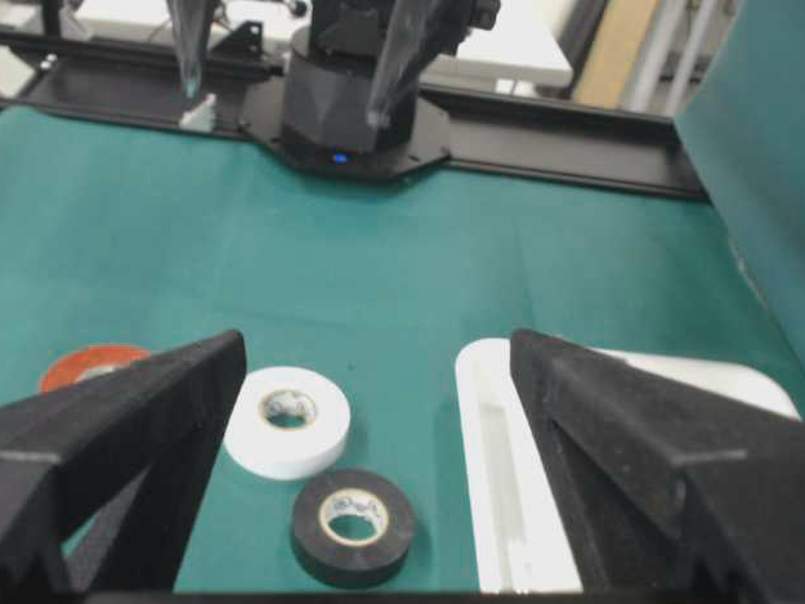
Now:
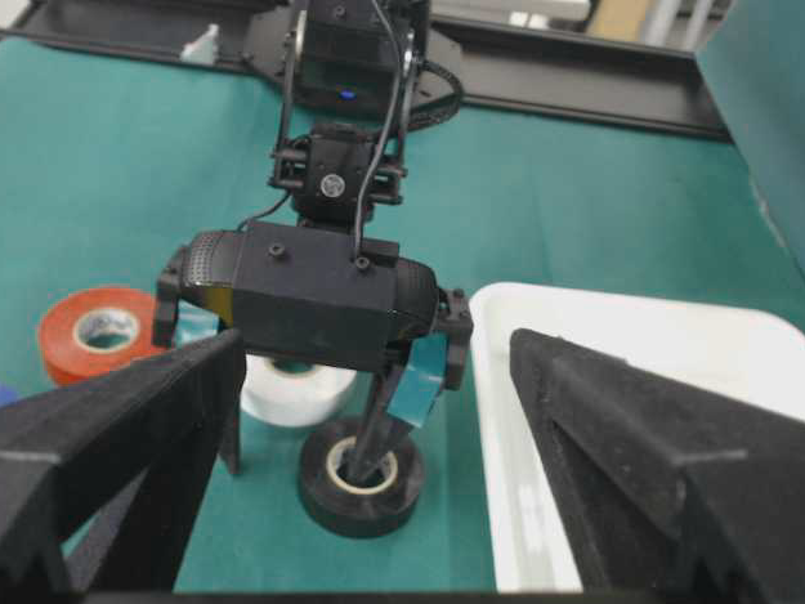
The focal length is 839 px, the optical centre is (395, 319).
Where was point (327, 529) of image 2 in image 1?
[319, 580]
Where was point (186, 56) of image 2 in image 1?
[184, 123]
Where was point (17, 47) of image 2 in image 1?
[20, 115]
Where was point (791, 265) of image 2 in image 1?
[769, 320]
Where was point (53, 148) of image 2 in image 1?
[55, 212]
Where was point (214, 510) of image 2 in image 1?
[209, 562]
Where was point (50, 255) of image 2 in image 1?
[51, 315]
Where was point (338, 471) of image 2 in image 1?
[330, 524]
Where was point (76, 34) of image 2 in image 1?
[78, 103]
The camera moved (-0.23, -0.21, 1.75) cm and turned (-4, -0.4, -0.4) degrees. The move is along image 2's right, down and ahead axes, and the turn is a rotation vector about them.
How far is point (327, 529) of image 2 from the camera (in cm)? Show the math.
Same point in image 1: (319, 580)
Lens distortion: small
Corrected for the turn = (319, 580) rotated by (4, 0.4, 0.4) degrees = (325, 516)
Disparity in y = 516 − 529 = -13 px
Pixels from centre = 516 − 319 = 197 px
Depth = (focal length × move down − pixels from centre × move ahead) / disparity = (839 × (-0.21) − 197 × 1.75) / (-13) = (-176.19 − 344.75) / (-13) = -520.94 / (-13) = 40.1 cm
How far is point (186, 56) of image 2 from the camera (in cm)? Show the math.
Same point in image 1: (184, 123)
Lens distortion: small
Corrected for the turn = (184, 123) rotated by (4, 0.4, 0.4) degrees = (188, 59)
Disparity in y = 59 − 56 = 3 px, too small to triangulate
Depth ≈ 72.2 cm
